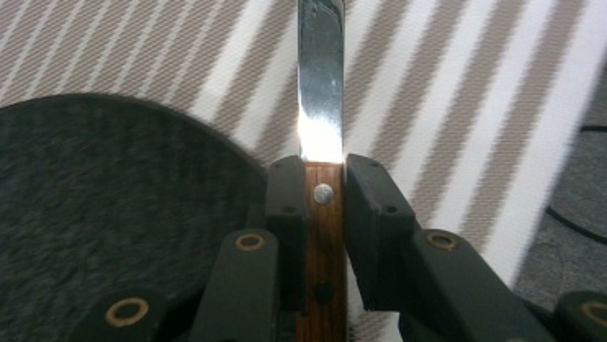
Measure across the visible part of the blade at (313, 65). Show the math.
Actual size ~ 1.2 cm
Endpoints: (298, 65), (342, 65)
Size in the image = 342 - 298 = 44 px
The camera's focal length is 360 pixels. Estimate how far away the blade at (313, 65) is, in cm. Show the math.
Depth = focal length * actual size / size in the image = 360 * 1.2 / 44 = 9.8 cm
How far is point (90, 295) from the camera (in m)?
0.141
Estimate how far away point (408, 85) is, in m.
0.152
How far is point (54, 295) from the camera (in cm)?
14.1
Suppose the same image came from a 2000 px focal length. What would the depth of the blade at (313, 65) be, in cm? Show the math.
Depth = focal length * actual size / size in the image = 2000 * 1.2 / 44 = 54.5 cm
